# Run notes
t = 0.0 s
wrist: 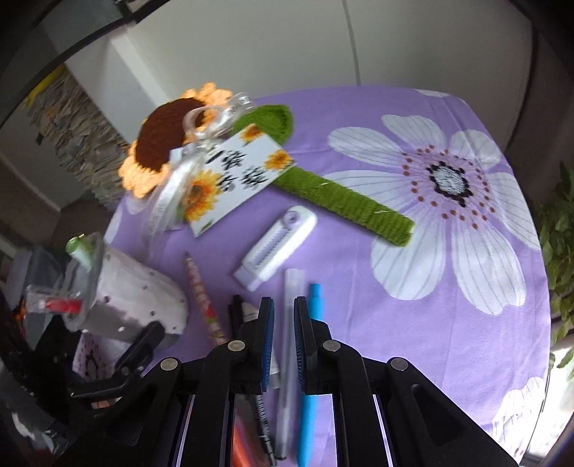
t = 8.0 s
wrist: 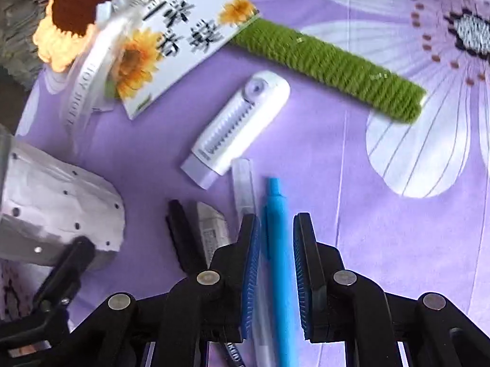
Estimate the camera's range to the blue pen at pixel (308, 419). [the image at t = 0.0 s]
The camera is 111 mm from the blue pen at pixel (308, 419).
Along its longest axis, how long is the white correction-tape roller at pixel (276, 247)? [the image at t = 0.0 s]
78 mm.
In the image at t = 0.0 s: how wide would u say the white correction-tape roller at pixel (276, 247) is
About 26 mm, judging by the image.
